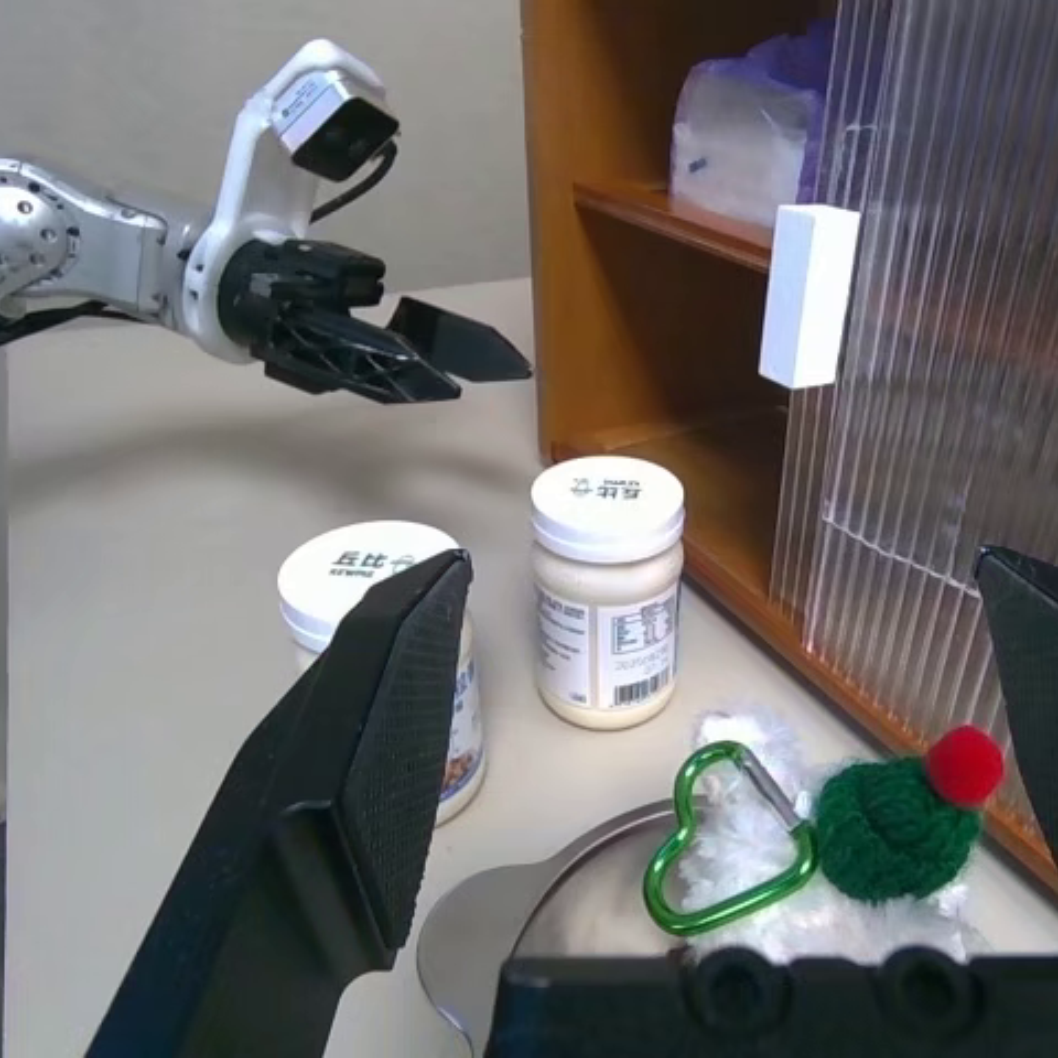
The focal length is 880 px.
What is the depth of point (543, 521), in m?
0.305
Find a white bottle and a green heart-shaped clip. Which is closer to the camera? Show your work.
White bottle: at (609, 512), depth ≈ 30.4 cm
Green heart-shaped clip: at (781, 887), depth ≈ 19.4 cm
Compare the depths: 19.4 < 30.4
Closer: green heart-shaped clip
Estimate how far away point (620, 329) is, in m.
0.450
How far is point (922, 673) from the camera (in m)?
0.300
